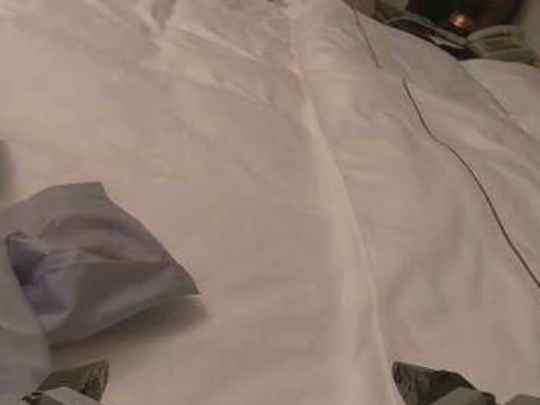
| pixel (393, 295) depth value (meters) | 0.54 |
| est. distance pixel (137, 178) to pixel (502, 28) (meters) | 2.01 |
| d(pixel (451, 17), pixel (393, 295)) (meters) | 2.23 |
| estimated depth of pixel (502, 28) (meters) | 2.26 |
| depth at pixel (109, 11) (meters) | 1.07 |
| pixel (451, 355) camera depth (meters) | 0.50 |
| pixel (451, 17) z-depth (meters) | 2.52 |
